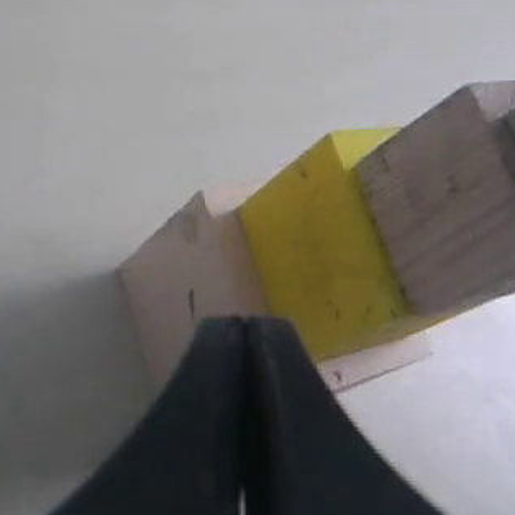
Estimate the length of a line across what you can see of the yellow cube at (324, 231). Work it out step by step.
Physical size ~ 6.5 cm
Edge pixels: (315, 145), (338, 354)
Size in pixels = sqrt((338 - 315)**2 + (354 - 145)**2) = 210 px
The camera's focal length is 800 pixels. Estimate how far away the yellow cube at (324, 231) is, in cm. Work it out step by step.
Depth = focal length * physical size / size in pixels = 800 * 6.5 / 210 = 24.8 cm
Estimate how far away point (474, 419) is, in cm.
41.2
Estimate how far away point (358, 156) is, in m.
0.246
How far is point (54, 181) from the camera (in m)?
0.353
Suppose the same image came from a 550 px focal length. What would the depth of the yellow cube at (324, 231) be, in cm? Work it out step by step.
Depth = focal length * physical size / size in pixels = 550 * 6.5 / 210 = 17.0 cm
